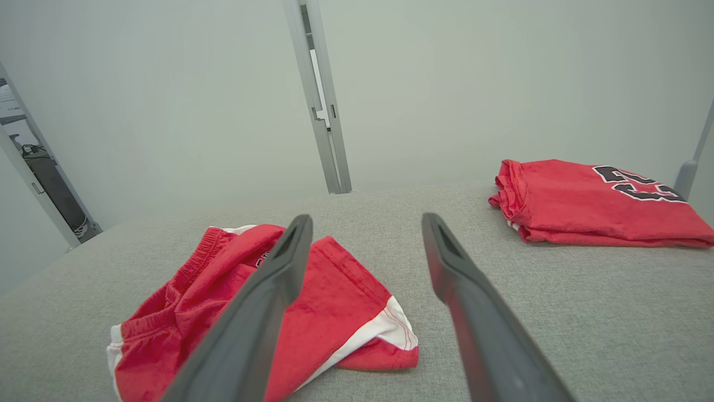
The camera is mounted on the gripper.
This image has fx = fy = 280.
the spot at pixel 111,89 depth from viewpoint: 0.803 metres
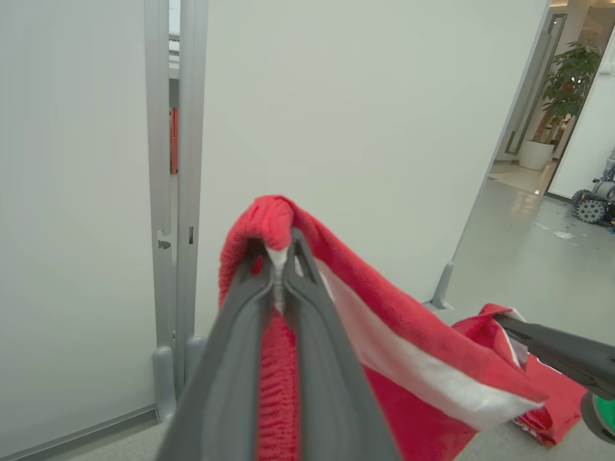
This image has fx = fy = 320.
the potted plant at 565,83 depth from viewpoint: 4.163 metres
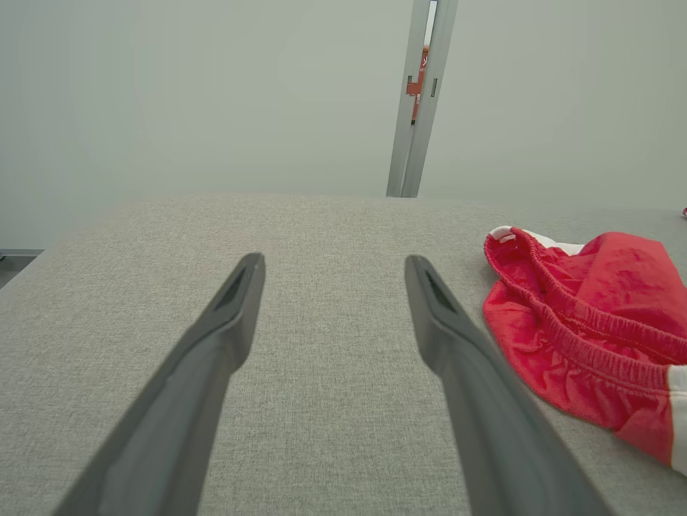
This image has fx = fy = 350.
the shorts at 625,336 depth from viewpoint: 0.238 metres
